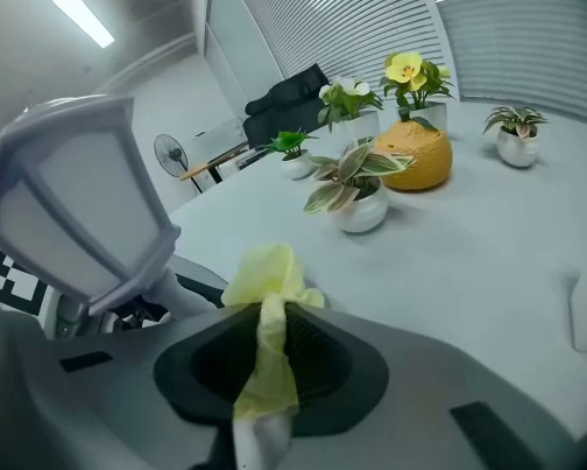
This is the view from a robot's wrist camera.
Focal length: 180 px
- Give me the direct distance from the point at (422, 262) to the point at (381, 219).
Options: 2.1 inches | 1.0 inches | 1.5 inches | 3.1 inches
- 2.1 inches
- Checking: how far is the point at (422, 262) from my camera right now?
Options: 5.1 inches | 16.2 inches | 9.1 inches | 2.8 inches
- 5.1 inches
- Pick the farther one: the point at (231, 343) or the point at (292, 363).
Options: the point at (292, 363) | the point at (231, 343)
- the point at (292, 363)
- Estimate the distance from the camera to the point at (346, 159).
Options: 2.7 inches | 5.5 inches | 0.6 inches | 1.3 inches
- 5.5 inches
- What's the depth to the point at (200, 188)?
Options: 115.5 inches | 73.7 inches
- 115.5 inches
